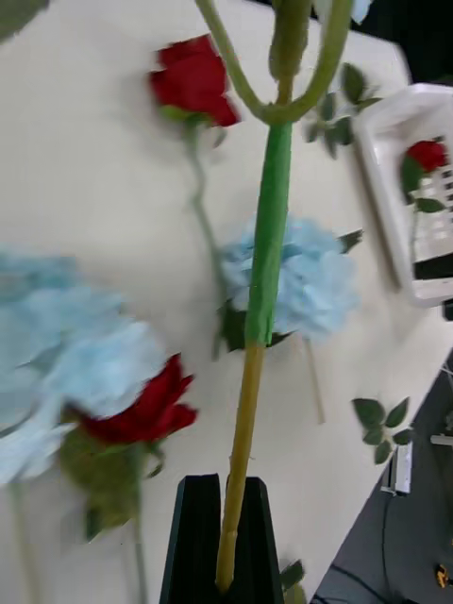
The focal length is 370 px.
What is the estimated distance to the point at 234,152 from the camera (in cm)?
44.2

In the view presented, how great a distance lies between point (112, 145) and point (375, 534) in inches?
90.03

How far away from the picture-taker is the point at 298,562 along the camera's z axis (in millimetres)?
413

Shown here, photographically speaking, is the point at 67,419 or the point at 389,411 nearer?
the point at 67,419

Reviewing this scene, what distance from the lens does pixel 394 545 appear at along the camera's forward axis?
2045 mm

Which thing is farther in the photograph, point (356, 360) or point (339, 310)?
point (356, 360)

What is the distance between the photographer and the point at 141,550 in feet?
0.992

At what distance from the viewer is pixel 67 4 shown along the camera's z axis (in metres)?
0.319

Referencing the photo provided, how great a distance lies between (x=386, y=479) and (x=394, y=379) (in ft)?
5.600

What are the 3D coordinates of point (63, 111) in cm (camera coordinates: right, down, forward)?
(-13.4, -15.9, 30.5)

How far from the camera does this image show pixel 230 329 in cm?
40.0

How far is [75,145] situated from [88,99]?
0.160 feet

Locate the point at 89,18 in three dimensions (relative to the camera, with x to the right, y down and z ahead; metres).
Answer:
(-0.122, -0.257, 0.331)

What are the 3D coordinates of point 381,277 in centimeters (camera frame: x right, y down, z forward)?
(28.5, -4.4, 66.9)

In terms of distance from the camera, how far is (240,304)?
1.303ft

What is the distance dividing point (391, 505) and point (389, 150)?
206.8 centimetres

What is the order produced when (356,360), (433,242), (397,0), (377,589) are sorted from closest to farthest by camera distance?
1. (356,360)
2. (433,242)
3. (397,0)
4. (377,589)

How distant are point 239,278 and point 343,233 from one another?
11.58 inches

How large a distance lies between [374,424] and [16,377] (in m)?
0.542

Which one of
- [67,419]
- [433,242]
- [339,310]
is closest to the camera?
[67,419]

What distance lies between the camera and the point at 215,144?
421 mm

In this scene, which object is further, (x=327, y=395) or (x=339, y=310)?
(x=327, y=395)

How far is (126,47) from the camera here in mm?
355
